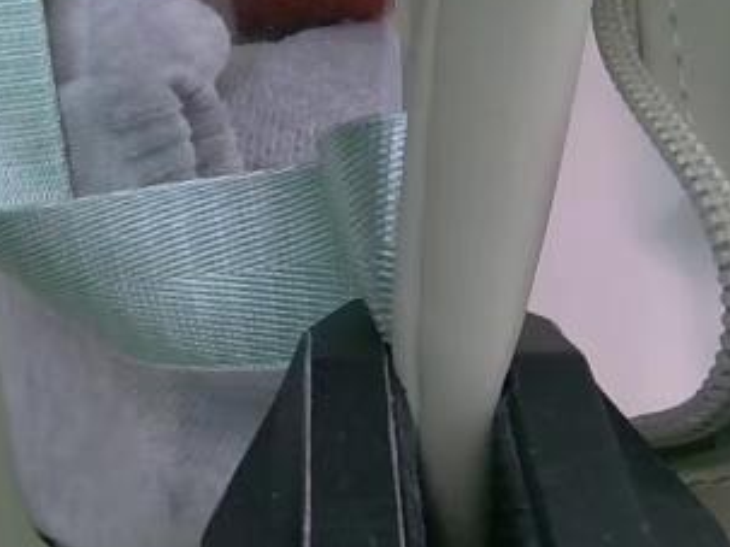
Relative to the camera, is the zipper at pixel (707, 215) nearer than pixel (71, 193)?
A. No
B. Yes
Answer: B. Yes
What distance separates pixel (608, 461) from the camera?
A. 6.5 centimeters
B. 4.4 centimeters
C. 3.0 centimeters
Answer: A. 6.5 centimeters
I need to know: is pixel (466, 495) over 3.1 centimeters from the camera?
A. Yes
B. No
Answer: A. Yes
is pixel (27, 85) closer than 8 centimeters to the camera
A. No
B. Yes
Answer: A. No
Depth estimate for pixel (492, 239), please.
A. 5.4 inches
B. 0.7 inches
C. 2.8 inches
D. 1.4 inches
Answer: C. 2.8 inches
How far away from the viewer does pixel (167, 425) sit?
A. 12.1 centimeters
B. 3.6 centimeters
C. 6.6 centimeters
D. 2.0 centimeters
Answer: A. 12.1 centimeters
